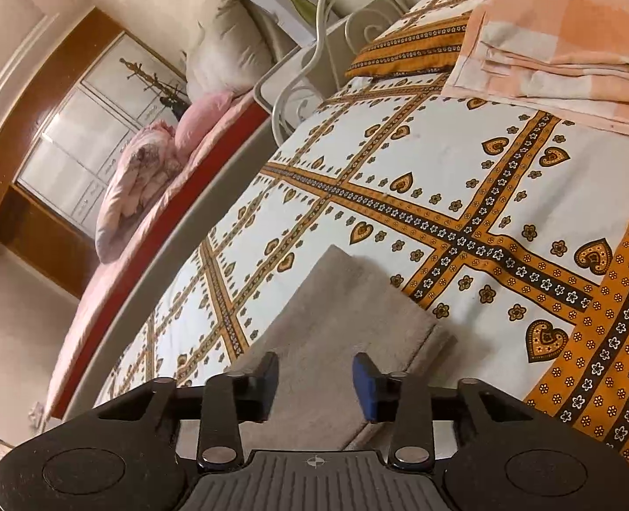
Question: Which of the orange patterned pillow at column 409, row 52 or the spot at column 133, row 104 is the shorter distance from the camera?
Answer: It's the orange patterned pillow at column 409, row 52.

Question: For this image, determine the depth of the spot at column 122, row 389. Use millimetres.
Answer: The depth is 532 mm.

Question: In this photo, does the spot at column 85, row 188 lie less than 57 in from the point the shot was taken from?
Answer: No.

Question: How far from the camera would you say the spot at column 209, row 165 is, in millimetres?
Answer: The depth is 1132 mm.

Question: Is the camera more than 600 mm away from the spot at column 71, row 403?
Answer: Yes.

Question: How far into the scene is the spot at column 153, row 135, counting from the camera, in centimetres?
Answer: Looks like 135.8 cm.

